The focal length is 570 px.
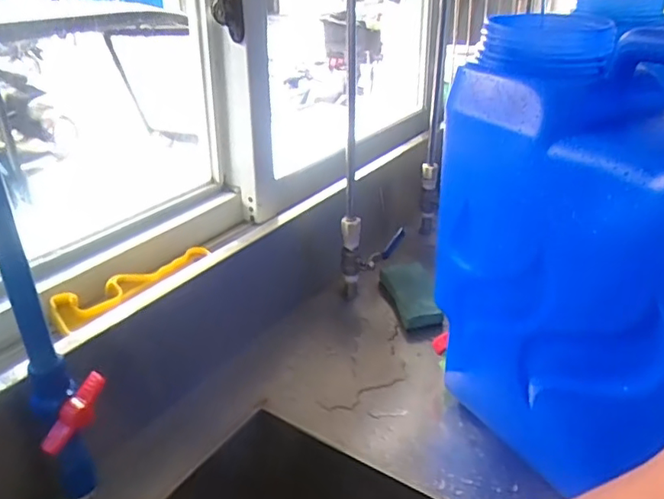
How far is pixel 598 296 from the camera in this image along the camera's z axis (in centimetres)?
43.0

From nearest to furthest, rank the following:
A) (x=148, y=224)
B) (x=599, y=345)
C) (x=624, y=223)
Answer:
(x=624, y=223)
(x=599, y=345)
(x=148, y=224)

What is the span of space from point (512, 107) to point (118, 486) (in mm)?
511

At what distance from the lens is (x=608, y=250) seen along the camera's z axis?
0.413m

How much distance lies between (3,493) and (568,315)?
1.679 ft

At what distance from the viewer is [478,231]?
1.727ft

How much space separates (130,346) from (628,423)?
1.519 ft

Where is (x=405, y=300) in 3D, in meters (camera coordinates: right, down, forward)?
(0.110, 0.075, 0.851)

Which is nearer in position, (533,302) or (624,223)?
(624,223)

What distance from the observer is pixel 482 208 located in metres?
0.517

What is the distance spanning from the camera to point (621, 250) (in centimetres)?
40.4

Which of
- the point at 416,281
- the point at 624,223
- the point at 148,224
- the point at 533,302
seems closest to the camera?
the point at 624,223

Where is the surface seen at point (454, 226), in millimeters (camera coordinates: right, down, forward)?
(122, -23, 561)

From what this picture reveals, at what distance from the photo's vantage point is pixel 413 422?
662 millimetres

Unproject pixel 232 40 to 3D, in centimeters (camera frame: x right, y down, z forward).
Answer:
(-12.5, -26.3, 69.9)

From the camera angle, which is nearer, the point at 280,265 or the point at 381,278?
the point at 280,265

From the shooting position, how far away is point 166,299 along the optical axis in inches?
24.37

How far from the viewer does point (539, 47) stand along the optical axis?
0.454m

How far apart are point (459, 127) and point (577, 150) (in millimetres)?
119

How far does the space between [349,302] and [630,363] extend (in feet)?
1.615

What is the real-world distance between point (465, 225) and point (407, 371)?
0.261m

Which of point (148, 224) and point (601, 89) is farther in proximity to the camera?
point (148, 224)

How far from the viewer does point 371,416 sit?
66.9cm
